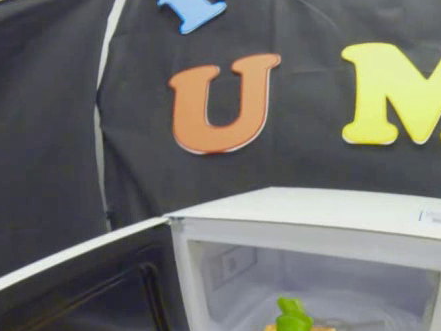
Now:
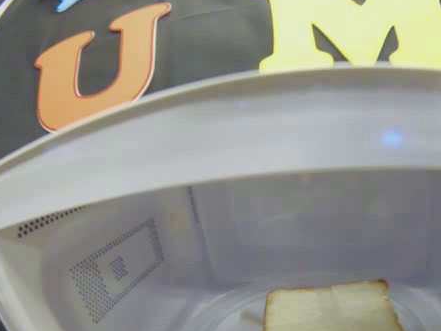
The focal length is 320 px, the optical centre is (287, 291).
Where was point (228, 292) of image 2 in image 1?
[292, 292]
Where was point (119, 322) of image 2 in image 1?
[226, 293]
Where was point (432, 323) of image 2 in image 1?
out of view
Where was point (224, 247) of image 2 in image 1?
[297, 262]
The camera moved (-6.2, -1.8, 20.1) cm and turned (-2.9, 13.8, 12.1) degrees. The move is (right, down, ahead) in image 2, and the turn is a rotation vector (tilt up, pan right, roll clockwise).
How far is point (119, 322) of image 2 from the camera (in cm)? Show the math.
In image 1: (226, 293)
Lens distortion: too large to triangulate
Depth by eye ≈ 23.5 cm
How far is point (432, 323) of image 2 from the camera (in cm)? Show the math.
In image 1: out of view, so can't triangulate
Depth by eye ≈ 27.7 cm
